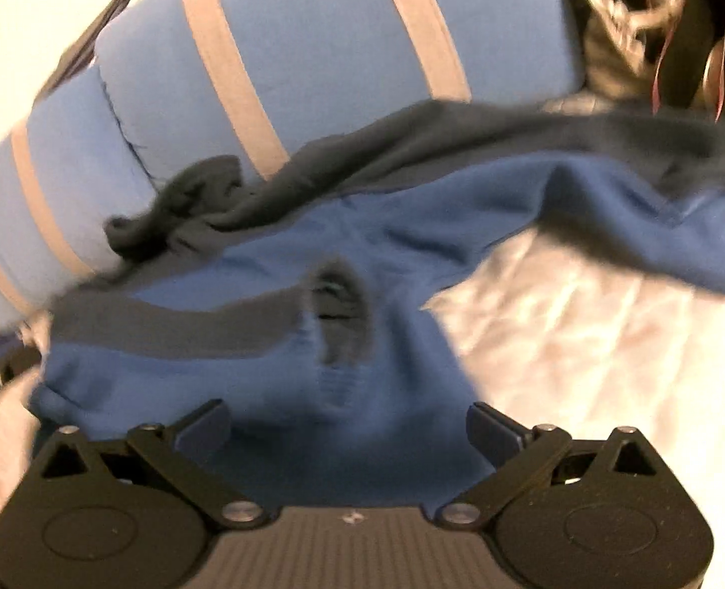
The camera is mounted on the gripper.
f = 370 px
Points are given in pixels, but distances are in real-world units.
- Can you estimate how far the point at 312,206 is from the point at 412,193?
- about 12.9 cm
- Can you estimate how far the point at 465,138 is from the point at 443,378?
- about 20.9 cm
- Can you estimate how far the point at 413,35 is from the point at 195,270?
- about 35.5 cm
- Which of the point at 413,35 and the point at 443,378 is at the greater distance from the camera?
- the point at 413,35
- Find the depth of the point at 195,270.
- about 40.5 cm
